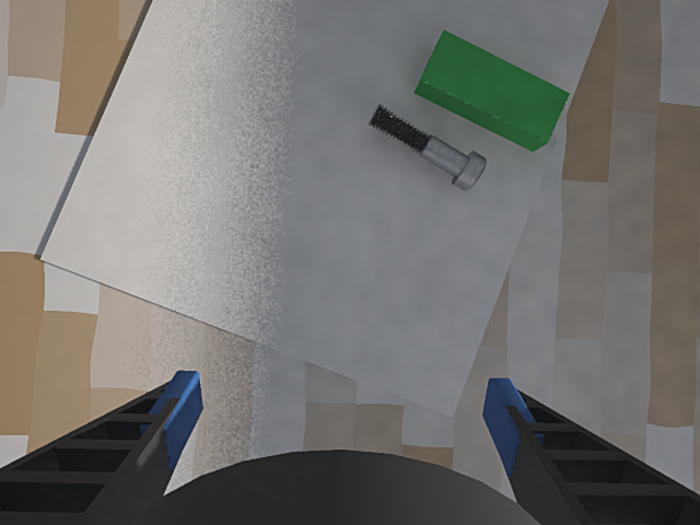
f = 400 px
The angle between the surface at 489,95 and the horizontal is 0°.
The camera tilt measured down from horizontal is 86°.
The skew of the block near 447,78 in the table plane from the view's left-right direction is 25°.
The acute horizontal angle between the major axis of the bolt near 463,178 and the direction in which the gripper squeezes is 29°.
